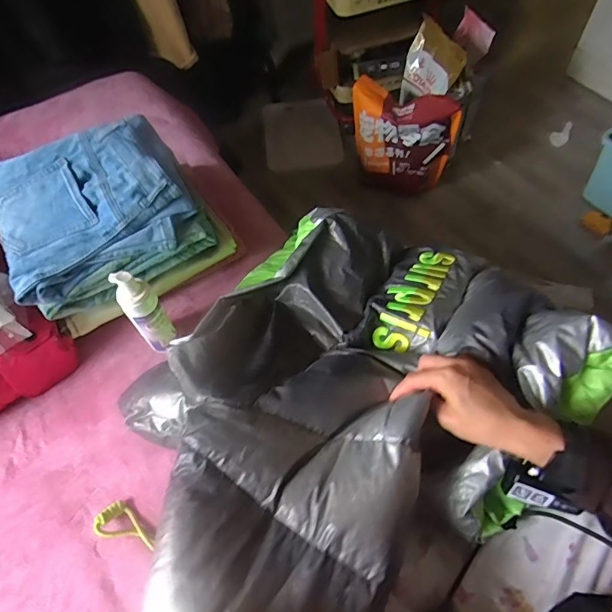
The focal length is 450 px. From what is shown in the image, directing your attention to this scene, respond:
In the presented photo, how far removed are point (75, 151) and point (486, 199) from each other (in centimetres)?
121.0

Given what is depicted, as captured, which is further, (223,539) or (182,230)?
(182,230)

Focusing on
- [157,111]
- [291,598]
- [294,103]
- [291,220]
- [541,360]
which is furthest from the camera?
[294,103]

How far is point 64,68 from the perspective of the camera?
1122mm

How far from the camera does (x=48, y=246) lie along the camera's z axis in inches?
24.41

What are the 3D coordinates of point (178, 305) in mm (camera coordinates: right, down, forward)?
(-213, -1, 750)

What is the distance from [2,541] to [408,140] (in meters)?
1.274

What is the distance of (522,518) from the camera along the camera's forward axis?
1.569 feet

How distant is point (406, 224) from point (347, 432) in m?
1.021

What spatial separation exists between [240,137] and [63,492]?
1.305 metres

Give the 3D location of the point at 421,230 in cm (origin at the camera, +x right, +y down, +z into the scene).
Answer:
(35.5, -23.2, 137.1)

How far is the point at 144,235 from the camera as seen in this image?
636 mm

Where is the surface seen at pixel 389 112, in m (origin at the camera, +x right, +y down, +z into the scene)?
(0.238, -0.550, 1.277)

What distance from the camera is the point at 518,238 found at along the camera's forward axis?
1.396 meters

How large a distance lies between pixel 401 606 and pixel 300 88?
169.3cm

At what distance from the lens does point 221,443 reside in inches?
17.16

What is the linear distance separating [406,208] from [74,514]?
1162mm

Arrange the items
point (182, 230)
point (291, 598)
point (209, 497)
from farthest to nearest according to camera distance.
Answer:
1. point (182, 230)
2. point (209, 497)
3. point (291, 598)

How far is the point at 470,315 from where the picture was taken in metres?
0.524

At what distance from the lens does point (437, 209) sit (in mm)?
1384

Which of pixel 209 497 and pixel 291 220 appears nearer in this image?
pixel 209 497

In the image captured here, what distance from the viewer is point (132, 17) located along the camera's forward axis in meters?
1.125

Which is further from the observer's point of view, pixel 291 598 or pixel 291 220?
pixel 291 220
